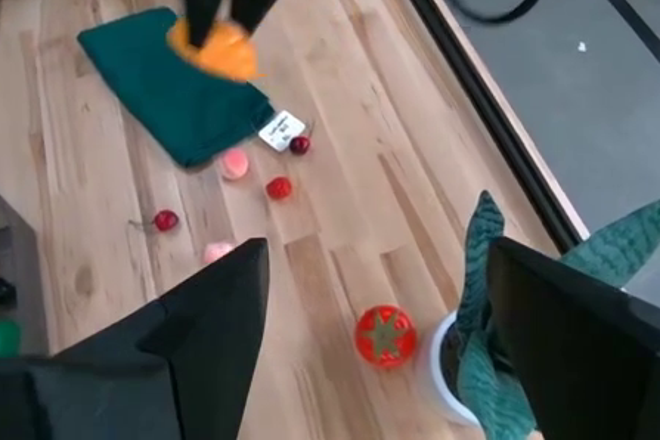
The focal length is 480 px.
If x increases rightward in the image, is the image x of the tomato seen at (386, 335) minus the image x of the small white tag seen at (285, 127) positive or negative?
positive
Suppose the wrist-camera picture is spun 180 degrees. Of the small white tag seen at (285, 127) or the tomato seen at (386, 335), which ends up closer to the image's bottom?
the small white tag
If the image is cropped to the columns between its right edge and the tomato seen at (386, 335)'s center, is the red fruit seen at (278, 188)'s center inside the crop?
no
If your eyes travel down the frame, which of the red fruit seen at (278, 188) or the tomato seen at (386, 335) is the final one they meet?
the tomato
